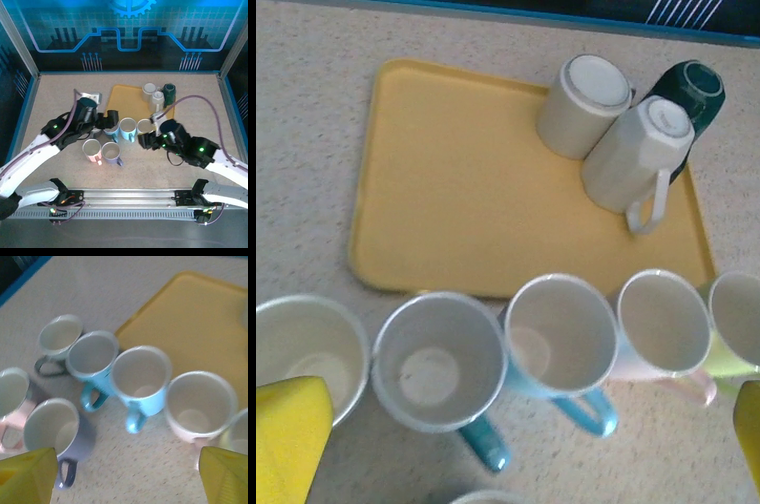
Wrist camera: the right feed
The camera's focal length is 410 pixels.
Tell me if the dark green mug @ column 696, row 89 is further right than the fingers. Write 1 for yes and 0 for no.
1

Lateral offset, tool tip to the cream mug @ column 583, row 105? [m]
Right by 0.049 meters.

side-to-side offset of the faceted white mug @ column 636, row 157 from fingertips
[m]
Right by 0.097 meters.

